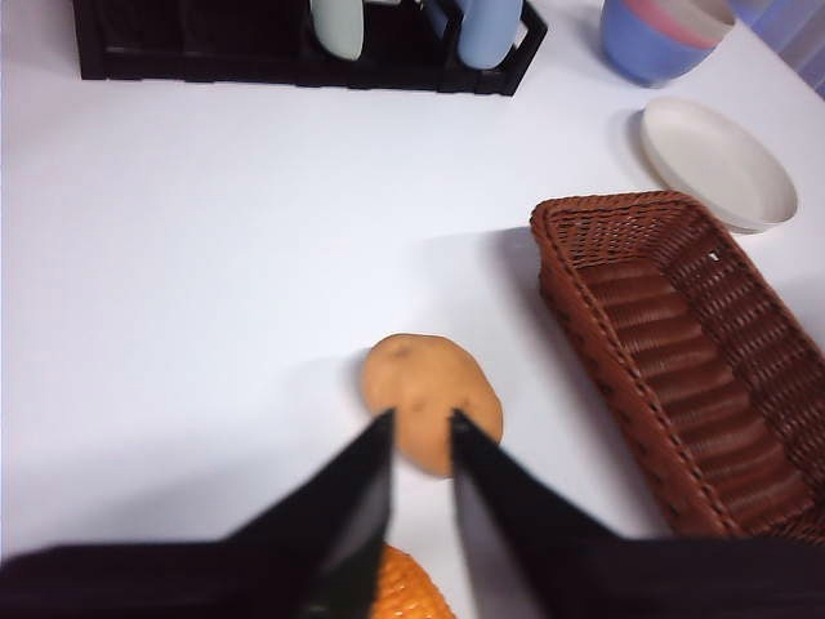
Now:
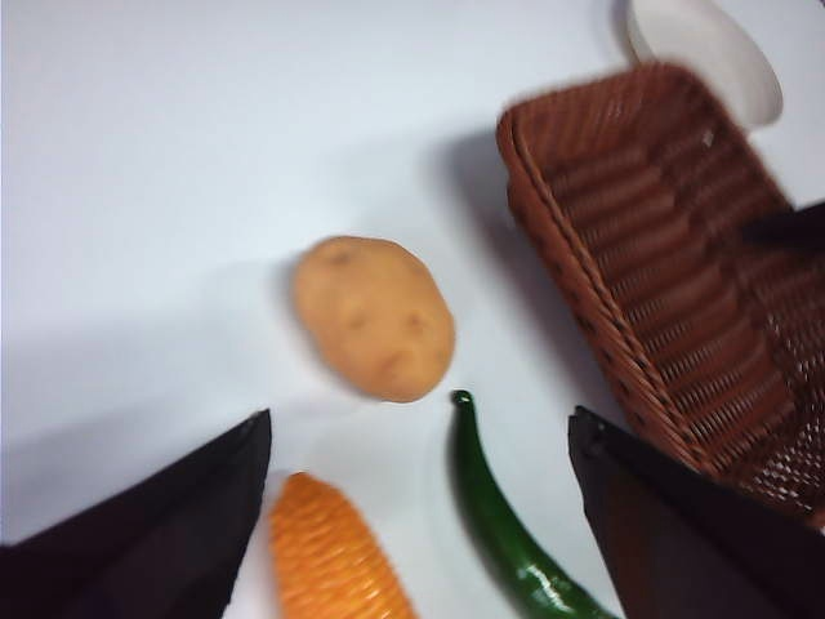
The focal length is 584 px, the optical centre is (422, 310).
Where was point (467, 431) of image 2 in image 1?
hidden
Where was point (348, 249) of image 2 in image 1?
[408, 344]
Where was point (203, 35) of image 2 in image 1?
[286, 174]
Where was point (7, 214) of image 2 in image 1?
[133, 325]
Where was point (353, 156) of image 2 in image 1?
[410, 266]
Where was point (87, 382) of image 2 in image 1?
[194, 464]
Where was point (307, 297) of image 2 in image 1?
[378, 387]
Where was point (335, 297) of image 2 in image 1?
[403, 387]
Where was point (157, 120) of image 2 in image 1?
[251, 244]
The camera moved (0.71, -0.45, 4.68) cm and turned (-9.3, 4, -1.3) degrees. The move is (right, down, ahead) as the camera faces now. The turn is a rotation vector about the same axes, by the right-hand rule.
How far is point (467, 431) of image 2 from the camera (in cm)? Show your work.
In image 1: hidden, so can't triangulate
Estimated depth ≈ 31.5 cm
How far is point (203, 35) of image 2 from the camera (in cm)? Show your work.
In image 1: (286, 174)
Lens distortion: small
Corrected for the turn = (286, 174) rotated by (9.3, -4, 1.3) degrees = (238, 61)
Parallax in x = 238 - 203 = 35 px
Pixels from centre = 238 - 422 = -184 px
Depth = (focal length · move right - pixels from centre · move ahead) / parallax = (584 · 0.71 - (-184) · 4.68) / 35 = (414.64 - (-861.12)) / 35 = 1275.76 / 35 = 36.5 cm
